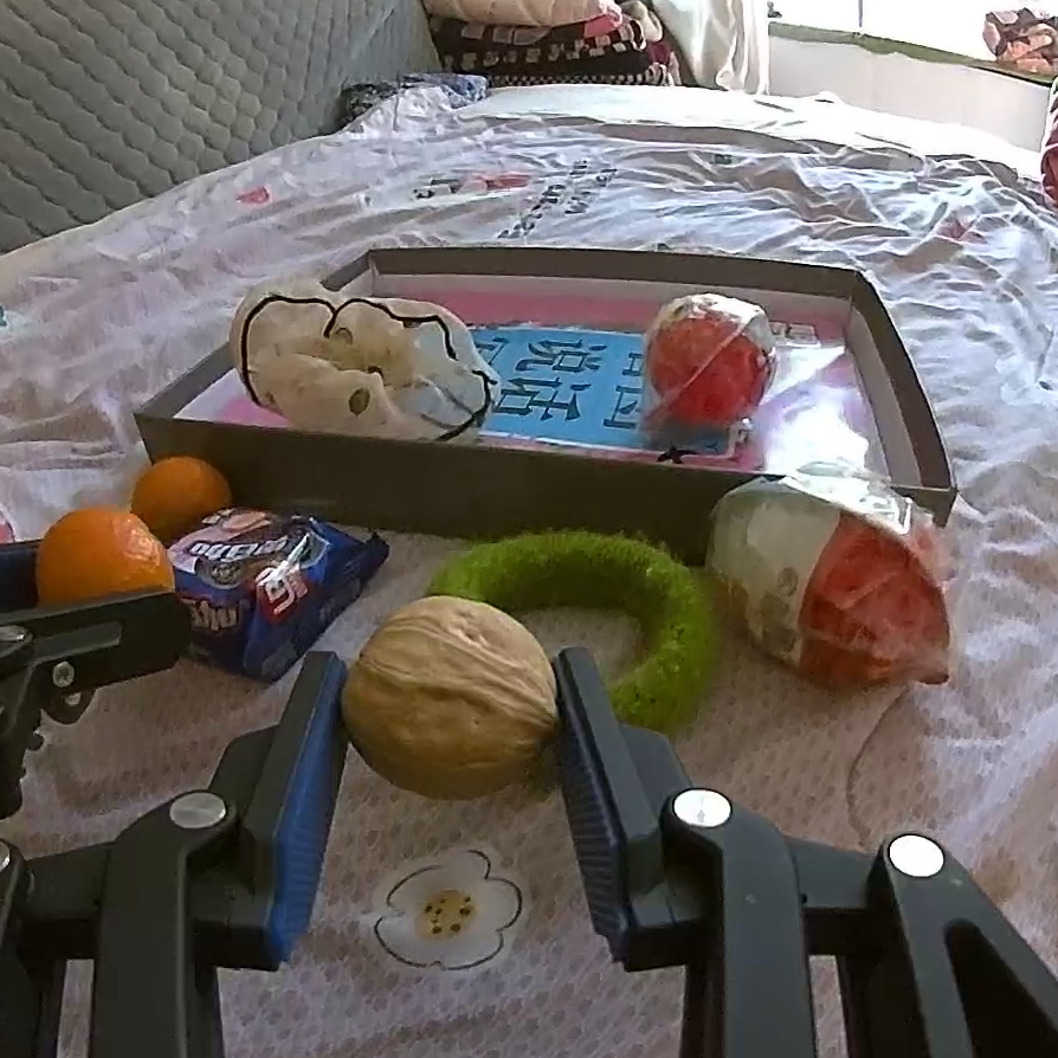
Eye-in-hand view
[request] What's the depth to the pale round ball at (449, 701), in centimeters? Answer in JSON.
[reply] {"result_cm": 10.0}
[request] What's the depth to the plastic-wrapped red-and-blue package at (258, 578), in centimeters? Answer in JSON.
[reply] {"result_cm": 19.4}
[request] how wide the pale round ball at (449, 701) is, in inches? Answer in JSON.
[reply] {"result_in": 1.2}
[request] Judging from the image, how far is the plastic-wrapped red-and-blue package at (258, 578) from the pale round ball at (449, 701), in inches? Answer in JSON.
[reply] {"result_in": 4.3}
